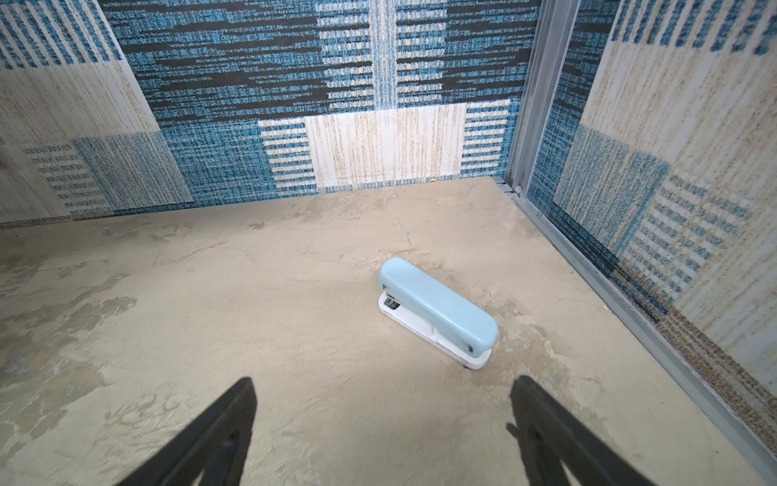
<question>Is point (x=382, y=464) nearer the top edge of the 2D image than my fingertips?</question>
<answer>no</answer>
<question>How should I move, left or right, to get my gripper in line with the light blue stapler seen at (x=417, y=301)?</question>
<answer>right</answer>
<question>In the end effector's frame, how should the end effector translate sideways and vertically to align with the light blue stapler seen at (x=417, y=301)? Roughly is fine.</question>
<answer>2cm right and 5cm down</answer>
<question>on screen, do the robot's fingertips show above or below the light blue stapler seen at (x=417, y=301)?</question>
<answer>below</answer>
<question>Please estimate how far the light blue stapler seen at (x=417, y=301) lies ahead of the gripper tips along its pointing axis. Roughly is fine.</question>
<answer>11cm</answer>
